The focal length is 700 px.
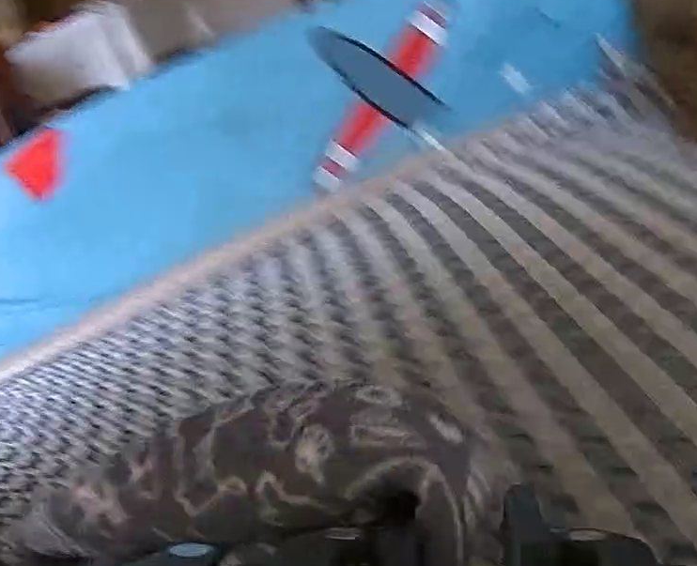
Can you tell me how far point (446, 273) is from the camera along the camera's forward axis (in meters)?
0.423

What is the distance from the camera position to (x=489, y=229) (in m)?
0.455

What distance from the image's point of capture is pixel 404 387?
1.120 ft

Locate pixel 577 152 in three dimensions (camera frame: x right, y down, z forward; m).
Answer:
(0.177, -0.105, 0.525)

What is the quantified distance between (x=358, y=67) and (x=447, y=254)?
0.226 meters

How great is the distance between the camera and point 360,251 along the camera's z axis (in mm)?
499

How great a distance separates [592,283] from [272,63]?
352 millimetres

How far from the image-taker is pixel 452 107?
594 mm

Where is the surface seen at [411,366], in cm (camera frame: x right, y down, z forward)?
(3.2, 4.2, 35.4)

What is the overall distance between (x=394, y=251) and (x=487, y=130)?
0.187 meters

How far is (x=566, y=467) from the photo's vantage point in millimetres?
252

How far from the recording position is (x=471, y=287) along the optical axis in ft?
1.313

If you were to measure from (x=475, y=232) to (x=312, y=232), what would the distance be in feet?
0.512

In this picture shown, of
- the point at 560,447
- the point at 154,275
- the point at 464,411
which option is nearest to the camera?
the point at 560,447

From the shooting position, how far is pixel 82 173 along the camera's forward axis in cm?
56.6

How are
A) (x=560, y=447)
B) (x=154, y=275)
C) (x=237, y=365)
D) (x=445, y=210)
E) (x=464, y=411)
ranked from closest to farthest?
(x=560, y=447)
(x=464, y=411)
(x=237, y=365)
(x=445, y=210)
(x=154, y=275)

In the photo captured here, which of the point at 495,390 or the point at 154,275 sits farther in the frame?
the point at 154,275

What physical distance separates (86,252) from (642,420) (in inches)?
18.53

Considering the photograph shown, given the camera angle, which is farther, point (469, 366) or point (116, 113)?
point (116, 113)

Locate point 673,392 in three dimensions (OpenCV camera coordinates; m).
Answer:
(0.133, 0.044, 0.263)

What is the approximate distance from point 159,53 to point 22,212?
1.661m

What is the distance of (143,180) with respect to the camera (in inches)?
22.53

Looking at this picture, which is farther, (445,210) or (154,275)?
(154,275)
